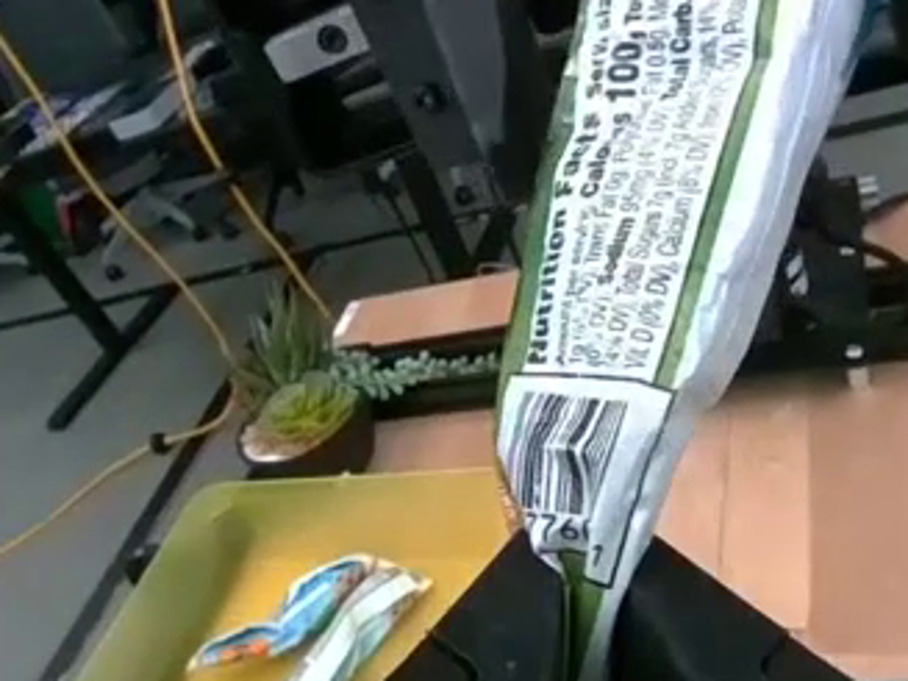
Input: is the barcode thinner than 1 inch across
Yes or no?
Output: Yes.
Input: Camera-to-barcode range? In inches, please. No need to be exact.
Output: Approx. 4 inches.
